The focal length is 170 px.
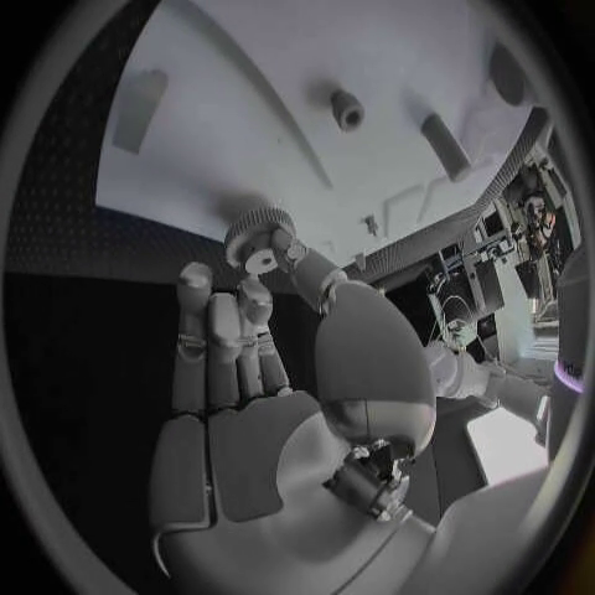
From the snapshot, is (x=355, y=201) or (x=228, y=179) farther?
(x=355, y=201)

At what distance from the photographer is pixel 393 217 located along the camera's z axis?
19.1 centimetres

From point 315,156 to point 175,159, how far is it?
0.090 m

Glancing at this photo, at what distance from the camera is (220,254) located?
18.4cm

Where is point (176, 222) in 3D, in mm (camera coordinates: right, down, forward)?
(-97, -49, 114)

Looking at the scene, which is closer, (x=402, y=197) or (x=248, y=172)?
(x=248, y=172)

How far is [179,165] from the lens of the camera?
7.5 centimetres

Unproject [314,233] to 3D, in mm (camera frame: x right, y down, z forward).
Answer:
(27, -62, 201)

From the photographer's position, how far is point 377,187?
140mm

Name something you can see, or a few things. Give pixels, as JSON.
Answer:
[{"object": "small toothed wheel", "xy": [260, 242]}]

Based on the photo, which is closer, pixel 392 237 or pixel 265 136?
pixel 265 136

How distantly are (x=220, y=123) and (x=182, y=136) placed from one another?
0.021 meters

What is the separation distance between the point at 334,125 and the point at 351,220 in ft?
0.430

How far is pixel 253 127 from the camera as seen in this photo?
72mm

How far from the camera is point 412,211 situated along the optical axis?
187 millimetres

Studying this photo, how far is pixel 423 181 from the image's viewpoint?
0.442ft

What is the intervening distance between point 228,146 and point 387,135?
0.100 m

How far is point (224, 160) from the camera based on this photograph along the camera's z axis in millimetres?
85
